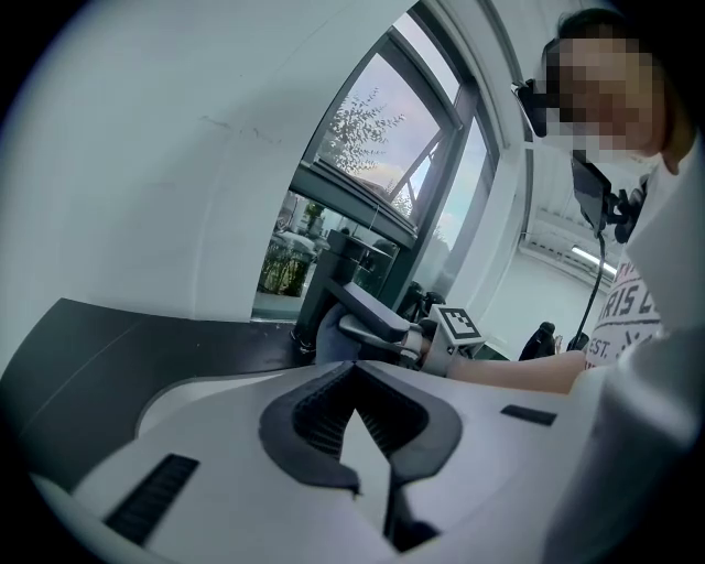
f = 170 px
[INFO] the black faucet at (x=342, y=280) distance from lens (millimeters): 217
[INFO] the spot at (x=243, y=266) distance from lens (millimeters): 226
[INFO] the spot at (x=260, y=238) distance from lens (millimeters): 225
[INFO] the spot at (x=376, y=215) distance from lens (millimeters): 658
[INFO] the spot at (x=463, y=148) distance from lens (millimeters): 739
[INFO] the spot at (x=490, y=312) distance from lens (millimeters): 2790
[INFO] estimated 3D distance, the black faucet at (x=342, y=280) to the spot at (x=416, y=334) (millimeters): 115
